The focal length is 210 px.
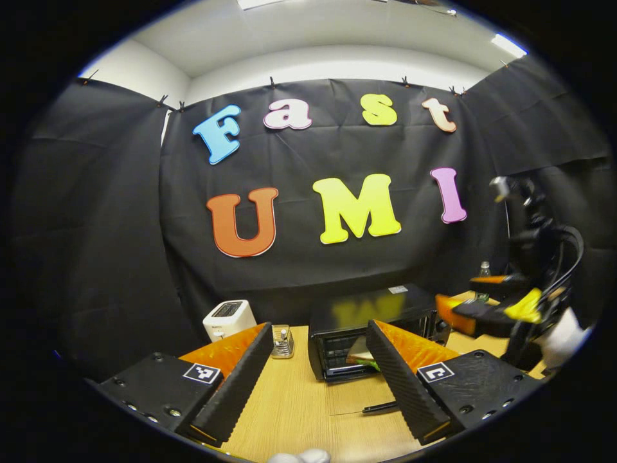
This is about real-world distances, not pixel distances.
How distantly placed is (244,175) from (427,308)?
854 millimetres

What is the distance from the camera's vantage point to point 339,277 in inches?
30.79

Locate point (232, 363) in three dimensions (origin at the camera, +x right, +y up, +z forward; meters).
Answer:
(-0.042, -0.078, 0.081)

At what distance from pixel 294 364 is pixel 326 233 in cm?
55.2

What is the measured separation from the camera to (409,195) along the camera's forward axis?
0.804 metres

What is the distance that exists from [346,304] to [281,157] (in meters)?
0.706

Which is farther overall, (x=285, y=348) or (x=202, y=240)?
(x=202, y=240)

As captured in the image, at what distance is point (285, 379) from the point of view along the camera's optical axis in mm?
417

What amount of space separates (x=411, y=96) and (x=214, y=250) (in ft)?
4.538

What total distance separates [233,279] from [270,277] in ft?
0.534

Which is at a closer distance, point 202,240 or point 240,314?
point 240,314

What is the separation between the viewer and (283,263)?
2.590 ft

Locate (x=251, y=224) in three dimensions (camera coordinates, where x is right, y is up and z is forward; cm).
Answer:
(-23.1, 3.5, 81.1)

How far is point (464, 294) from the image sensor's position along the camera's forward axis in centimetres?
68.2

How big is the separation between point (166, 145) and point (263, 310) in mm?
1064

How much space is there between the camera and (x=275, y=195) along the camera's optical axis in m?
0.818

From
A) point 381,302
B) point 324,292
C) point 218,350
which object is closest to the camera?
point 218,350

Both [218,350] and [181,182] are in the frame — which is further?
[181,182]

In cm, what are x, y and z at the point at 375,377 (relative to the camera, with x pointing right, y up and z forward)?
(16.4, -42.2, 37.6)

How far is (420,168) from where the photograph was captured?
0.809m

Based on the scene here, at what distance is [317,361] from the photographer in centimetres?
37.3

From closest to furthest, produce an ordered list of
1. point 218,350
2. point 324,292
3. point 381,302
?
point 218,350 → point 381,302 → point 324,292

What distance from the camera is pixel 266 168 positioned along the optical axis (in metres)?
0.833
